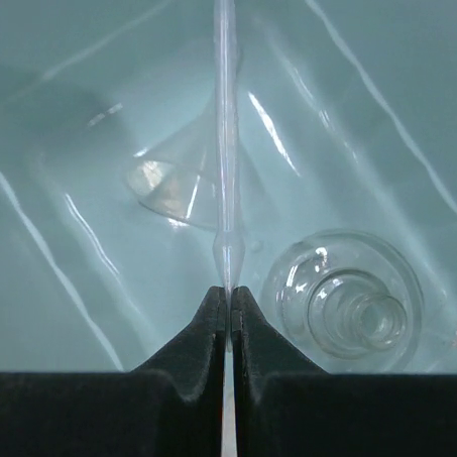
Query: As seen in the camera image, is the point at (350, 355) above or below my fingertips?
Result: below
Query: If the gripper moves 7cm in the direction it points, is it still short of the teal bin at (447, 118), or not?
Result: yes
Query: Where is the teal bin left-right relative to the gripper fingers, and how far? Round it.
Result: right: 11cm
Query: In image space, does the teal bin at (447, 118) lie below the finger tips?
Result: no
